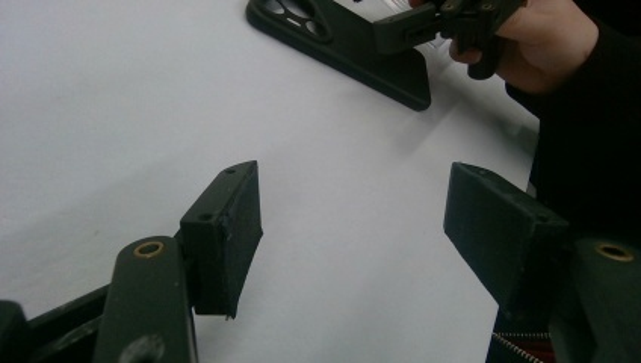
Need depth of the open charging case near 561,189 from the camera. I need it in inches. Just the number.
no open charging case in view
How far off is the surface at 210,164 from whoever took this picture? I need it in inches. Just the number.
6.6
